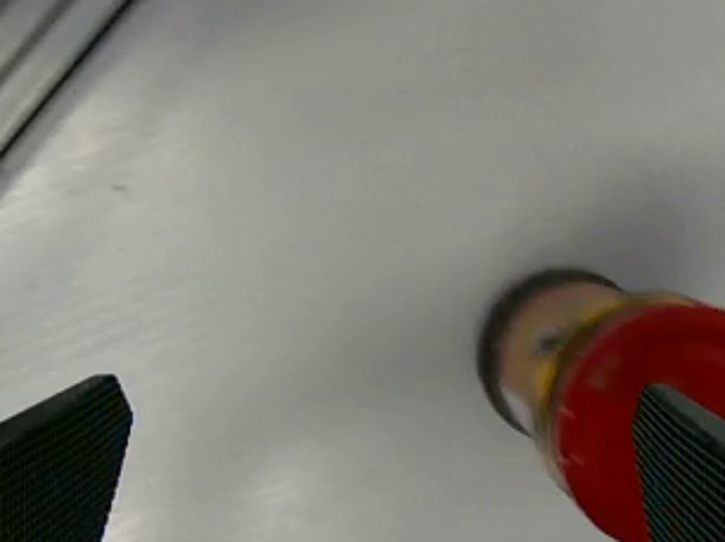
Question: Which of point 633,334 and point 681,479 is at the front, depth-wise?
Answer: Checking point 633,334 against point 681,479, the one with less depth is point 681,479.

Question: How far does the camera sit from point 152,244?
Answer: Point 152,244 sits 0.350 meters from the camera.

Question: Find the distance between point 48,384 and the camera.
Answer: The scene depth at point 48,384 is 0.352 meters.

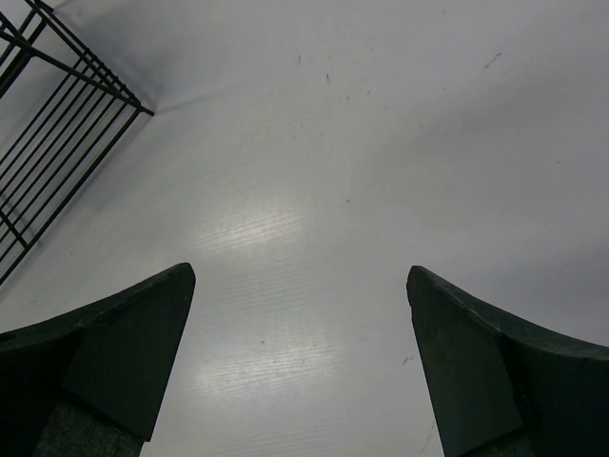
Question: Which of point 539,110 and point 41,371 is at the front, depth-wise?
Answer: Checking point 539,110 against point 41,371, the one with less depth is point 41,371.

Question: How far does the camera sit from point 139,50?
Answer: Point 139,50 sits 0.405 meters from the camera.

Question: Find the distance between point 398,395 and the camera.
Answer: The scene depth at point 398,395 is 0.340 meters.

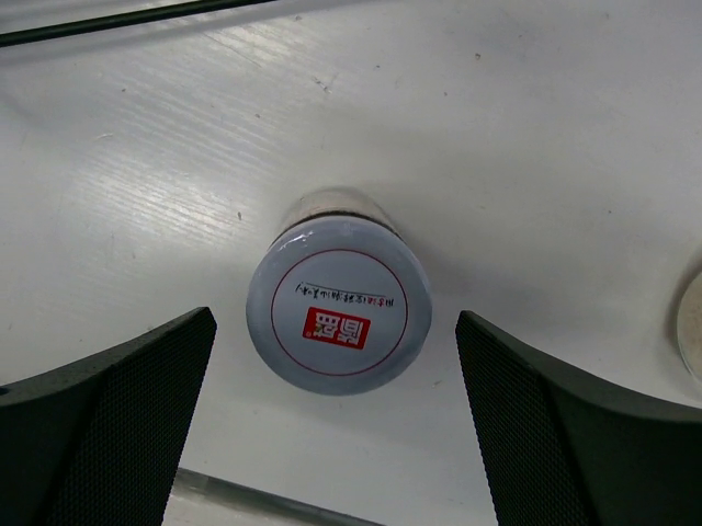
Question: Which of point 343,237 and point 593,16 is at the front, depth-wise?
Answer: Checking point 343,237 against point 593,16, the one with less depth is point 343,237.

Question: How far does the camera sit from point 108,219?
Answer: Point 108,219 sits 0.219 meters from the camera.

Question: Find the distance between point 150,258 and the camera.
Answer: The scene depth at point 150,258 is 0.225 meters.

